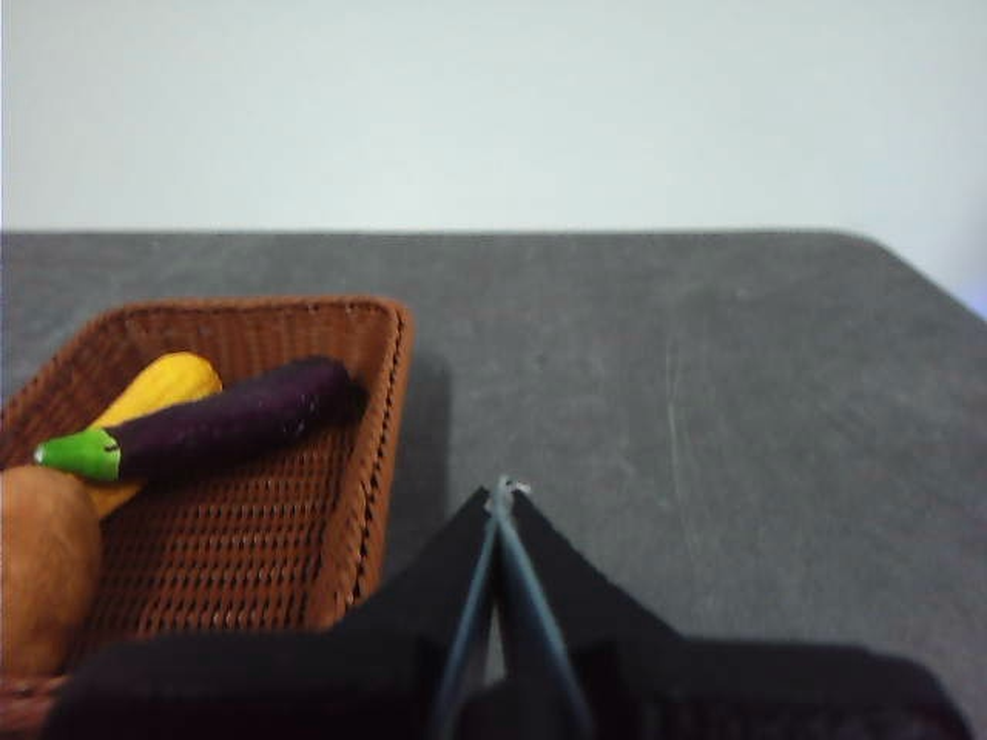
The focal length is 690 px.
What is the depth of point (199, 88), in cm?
64.9
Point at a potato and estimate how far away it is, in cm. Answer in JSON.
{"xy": [39, 563], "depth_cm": 24.9}
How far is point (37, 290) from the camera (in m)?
0.585
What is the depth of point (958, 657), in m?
0.300
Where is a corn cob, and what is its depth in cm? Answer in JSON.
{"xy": [156, 393], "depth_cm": 35.7}
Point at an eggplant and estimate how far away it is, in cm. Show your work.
Location: (218, 421)
Edges: (191, 400), (213, 467)
Apparent size = √((213 − 191)² + (467 − 400)²) = 71 px
True size ≈ 3.5 cm
Distance = focal length × true size / apparent size = 690 × 3.5 / 71 = 34.0 cm
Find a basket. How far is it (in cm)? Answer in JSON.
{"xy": [378, 447], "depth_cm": 31.1}
